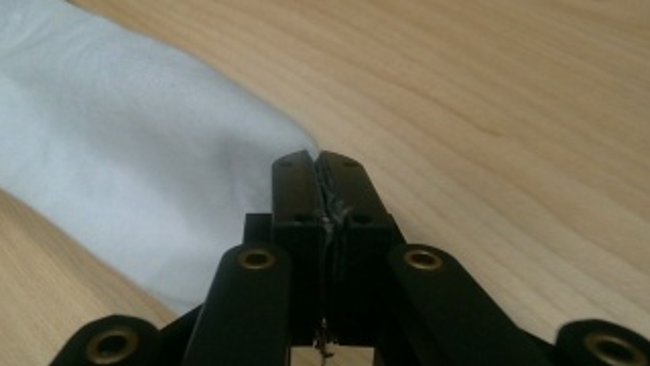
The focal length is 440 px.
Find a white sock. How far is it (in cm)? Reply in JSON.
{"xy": [53, 102], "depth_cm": 19.0}
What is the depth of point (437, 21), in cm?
20.6
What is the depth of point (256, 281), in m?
0.067
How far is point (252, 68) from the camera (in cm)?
20.3
